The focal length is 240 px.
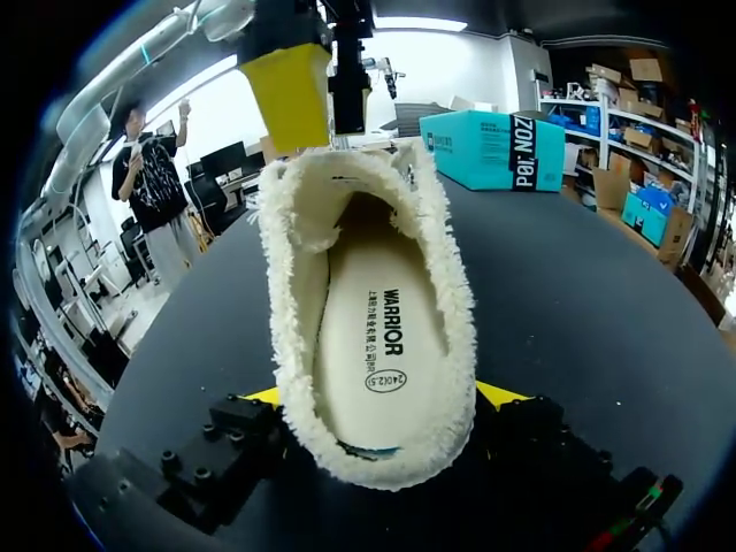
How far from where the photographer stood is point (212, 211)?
1836 mm

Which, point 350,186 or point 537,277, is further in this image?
point 537,277

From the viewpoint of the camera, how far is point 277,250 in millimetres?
92

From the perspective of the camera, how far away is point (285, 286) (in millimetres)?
90

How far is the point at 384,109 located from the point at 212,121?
2320mm

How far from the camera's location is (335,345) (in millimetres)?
114

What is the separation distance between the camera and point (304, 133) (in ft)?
0.21

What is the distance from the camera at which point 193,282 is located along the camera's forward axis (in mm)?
247

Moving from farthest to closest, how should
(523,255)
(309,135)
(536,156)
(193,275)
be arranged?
(536,156), (193,275), (523,255), (309,135)

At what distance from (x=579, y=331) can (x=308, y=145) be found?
183 millimetres

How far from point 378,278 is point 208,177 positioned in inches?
110.63

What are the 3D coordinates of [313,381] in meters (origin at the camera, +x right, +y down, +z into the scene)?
(-0.031, 0.038, 0.098)

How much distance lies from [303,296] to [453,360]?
0.241 ft

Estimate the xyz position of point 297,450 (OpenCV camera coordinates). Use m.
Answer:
(-0.041, 0.074, 0.092)

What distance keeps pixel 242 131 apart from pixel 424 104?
2.34 m

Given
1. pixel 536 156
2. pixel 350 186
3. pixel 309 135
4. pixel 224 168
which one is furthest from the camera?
pixel 224 168

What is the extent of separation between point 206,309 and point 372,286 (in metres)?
0.18

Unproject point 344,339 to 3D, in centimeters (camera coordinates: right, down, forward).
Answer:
(-1.9, 2.3, 11.6)

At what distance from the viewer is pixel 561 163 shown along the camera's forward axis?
0.33 meters

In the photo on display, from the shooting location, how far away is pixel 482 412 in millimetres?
84

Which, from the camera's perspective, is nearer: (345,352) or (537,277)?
(345,352)

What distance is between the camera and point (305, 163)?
0.09 meters

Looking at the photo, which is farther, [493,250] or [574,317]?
[493,250]
